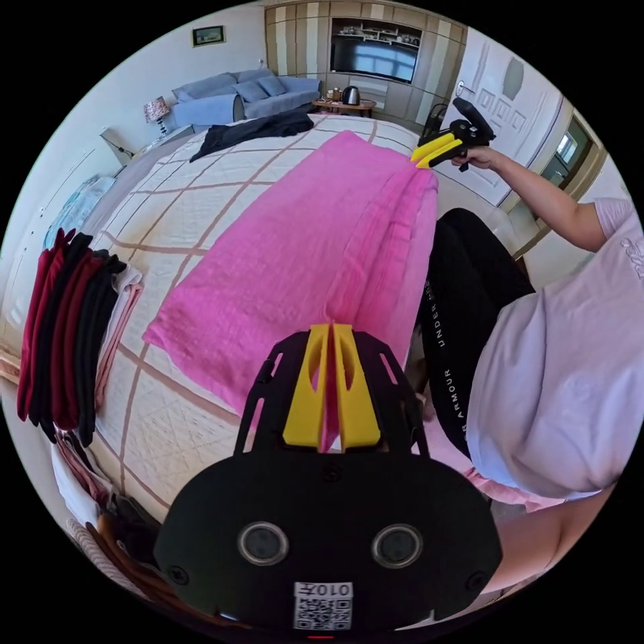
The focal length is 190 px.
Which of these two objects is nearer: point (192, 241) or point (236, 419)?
point (236, 419)

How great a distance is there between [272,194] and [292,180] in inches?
2.04

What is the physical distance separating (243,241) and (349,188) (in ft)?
0.635

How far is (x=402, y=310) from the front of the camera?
0.200m

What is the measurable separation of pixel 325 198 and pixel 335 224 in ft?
0.206

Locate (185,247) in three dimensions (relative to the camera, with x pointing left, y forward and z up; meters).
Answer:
(0.220, 0.235, 0.128)

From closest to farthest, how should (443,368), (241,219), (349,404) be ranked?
(349,404)
(241,219)
(443,368)

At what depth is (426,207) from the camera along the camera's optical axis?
26.5 centimetres

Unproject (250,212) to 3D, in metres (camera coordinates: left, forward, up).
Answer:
(0.110, 0.240, 0.176)

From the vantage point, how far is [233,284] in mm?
190

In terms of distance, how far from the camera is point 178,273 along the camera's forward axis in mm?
221

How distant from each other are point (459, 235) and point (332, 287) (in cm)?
37.4

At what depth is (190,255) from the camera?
0.754 ft

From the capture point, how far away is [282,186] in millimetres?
263

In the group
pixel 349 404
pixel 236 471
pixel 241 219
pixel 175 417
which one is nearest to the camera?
pixel 236 471

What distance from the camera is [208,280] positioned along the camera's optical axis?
0.190 metres

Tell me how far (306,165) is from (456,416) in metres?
0.541

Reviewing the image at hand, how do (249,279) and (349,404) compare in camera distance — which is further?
(249,279)

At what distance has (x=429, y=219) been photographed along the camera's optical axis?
25.9 centimetres

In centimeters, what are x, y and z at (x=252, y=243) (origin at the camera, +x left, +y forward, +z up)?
(8.9, 21.2, 10.6)

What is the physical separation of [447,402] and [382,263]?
0.877 feet

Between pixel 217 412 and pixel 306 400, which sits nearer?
pixel 306 400

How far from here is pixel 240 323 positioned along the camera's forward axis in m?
0.176
